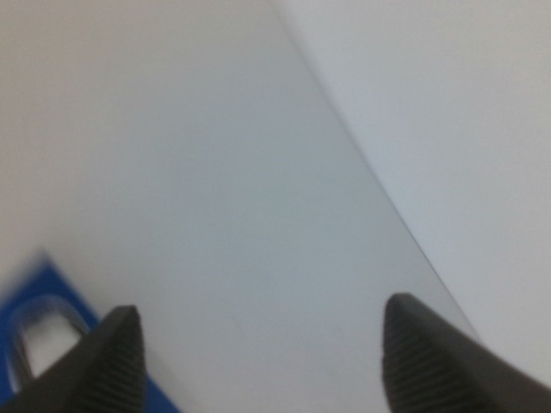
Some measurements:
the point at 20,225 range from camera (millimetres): 341
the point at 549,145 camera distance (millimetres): 402
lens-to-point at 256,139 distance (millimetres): 468
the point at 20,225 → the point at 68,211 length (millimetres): 32
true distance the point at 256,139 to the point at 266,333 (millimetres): 174
